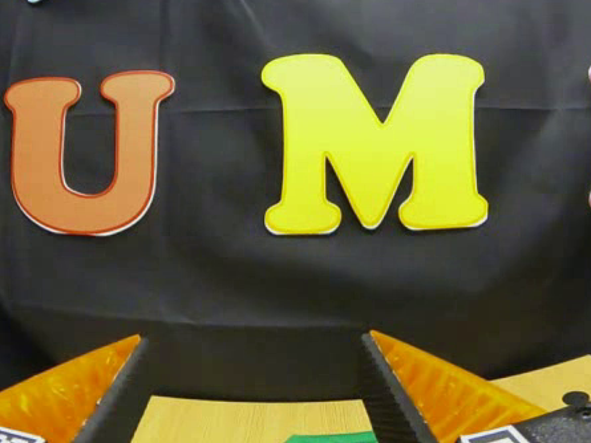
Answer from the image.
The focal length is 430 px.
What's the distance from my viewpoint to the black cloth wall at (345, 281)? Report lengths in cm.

60.3 centimetres

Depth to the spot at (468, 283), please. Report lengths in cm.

60.6 centimetres

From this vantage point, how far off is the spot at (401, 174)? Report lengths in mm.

582 millimetres

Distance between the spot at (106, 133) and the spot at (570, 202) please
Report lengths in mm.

740 millimetres

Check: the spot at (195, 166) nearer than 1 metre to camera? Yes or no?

yes

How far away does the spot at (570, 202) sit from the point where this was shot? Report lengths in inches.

22.9 inches

